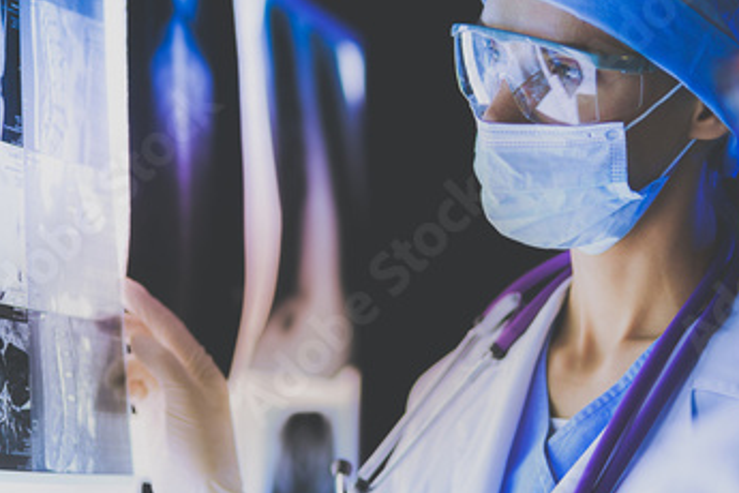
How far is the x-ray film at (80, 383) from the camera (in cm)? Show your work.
Opposite edges: (79, 318), (83, 474)
True size ~ 17.0 cm
Size in pixels = sqrt((83 - 79)**2 + (474 - 318)**2) = 156 px
Focal length ~ 1010 px
Distance = focal length * true size / size in pixels = 1010 * 17.0 / 156 = 110.1 cm
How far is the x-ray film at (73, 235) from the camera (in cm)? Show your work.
Opposite edges: (72, 163), (72, 317)
True size ~ 16.7 cm
Size in pixels = 317 - 163 = 154 px
Distance = focal length * true size / size in pixels = 1010 * 16.7 / 154 = 109.5 cm
